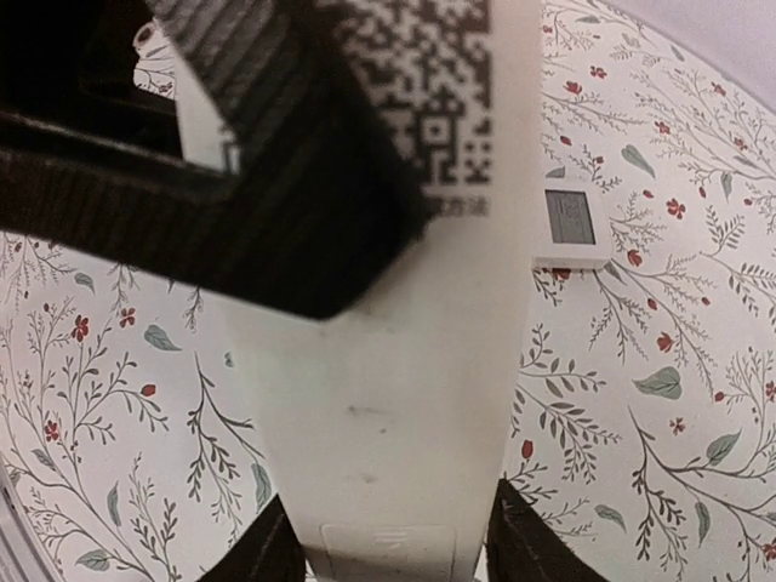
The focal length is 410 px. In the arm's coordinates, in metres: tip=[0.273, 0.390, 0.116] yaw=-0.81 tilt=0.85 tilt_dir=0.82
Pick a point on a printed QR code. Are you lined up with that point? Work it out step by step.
Printed QR code: pixel (418, 53)
Going straight down, the gripper lands at: (395, 500)
Error right in the picture ≈ 0.007 m
Error up in the picture ≈ 0.041 m
Picture right, in the arm's axes = (cos(yaw), sin(yaw)) = (cos(-0.81), sin(-0.81)) = (0.689, -0.724)
Picture up, in the arm's axes = (-sin(yaw), cos(yaw)) = (0.724, 0.689)
Move = error right × picture right + error up × picture up = 0.007 × (0.689, -0.724) + 0.041 × (0.724, 0.689) = (0.035, 0.023) m
Goal = tip + move = (0.273, 0.390) + (0.035, 0.023) = (0.308, 0.413) m
Length of the move = √(0.035² + 0.023²) = 0.042 m
Lined up (within 0.02 m)? 0.042 ≥ 0.02, so no
